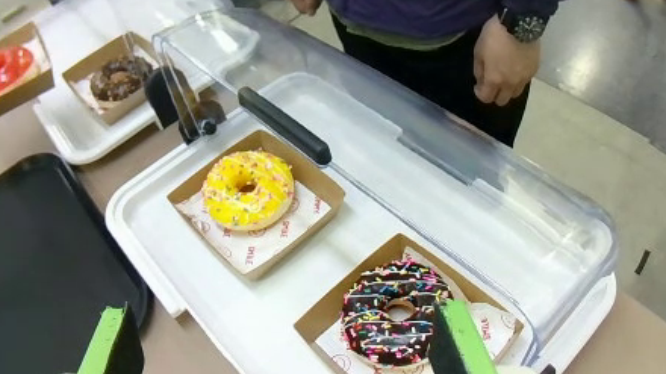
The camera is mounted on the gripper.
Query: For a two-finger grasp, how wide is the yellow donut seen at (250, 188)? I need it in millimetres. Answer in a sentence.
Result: To grasp the yellow donut seen at (250, 188), the gripper must open about 93 mm.
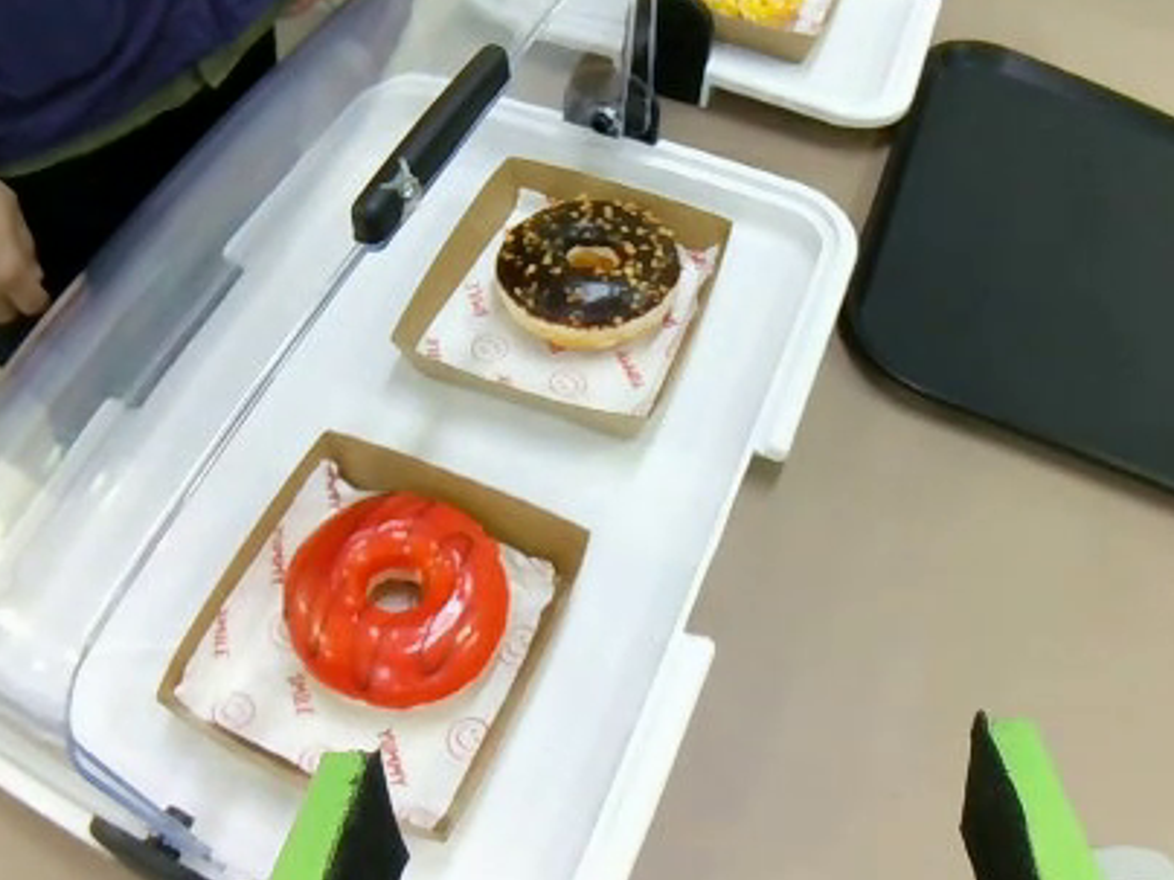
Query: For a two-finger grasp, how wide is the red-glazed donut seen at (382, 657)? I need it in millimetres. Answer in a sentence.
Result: To grasp the red-glazed donut seen at (382, 657), the gripper must open about 89 mm.
